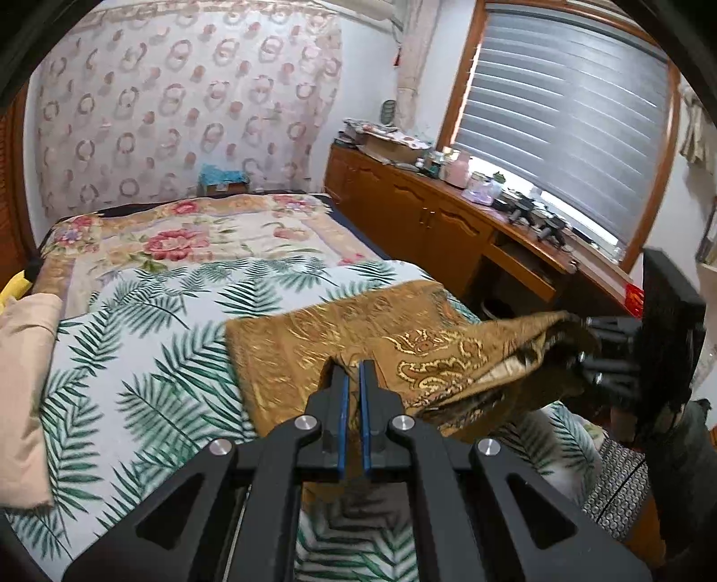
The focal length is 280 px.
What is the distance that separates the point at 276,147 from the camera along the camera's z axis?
171.1cm

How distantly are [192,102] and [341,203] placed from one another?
4.474ft

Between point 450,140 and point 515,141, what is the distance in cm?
49.2

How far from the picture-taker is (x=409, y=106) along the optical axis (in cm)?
166.5

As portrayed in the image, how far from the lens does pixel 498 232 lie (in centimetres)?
114.0

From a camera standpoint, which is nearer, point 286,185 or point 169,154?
point 169,154

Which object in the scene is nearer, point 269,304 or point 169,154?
point 269,304

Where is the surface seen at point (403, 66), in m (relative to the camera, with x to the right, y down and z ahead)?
(0.368, -1.754, 1.519)

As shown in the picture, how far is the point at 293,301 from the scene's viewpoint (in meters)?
0.345

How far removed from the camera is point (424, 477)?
0.057 meters

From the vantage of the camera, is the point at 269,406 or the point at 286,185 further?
the point at 286,185

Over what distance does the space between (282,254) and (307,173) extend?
1.344 meters

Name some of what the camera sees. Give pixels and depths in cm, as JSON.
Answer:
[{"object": "bed", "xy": [135, 358], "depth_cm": 21.3}]

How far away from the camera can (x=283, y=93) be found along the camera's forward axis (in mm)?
1473

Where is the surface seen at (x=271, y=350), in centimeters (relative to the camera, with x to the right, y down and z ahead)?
(-8.4, 5.3, 26.3)

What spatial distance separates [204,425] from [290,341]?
4.93 inches

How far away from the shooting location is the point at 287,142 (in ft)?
5.671

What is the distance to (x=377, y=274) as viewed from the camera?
17.26 inches
